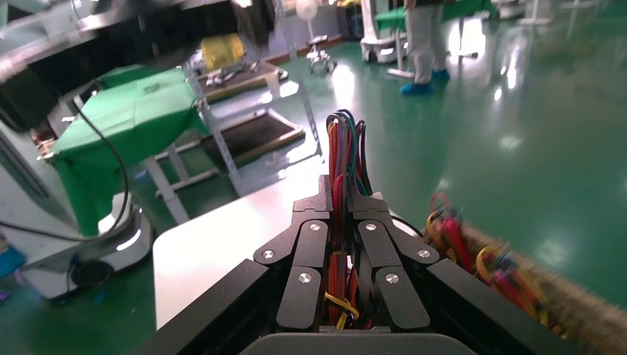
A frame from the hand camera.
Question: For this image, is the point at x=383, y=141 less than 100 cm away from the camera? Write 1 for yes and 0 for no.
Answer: 0

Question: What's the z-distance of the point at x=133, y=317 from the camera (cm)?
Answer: 155.6 cm, roughly.

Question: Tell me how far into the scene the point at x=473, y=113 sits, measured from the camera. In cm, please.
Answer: Roughly 253.8 cm from the viewpoint.

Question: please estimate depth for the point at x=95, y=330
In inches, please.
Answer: Roughly 60.9 in.

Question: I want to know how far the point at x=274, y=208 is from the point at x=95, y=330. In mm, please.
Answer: Estimated: 1304 mm.

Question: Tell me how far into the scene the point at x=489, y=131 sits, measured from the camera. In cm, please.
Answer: 228.0 cm, roughly.

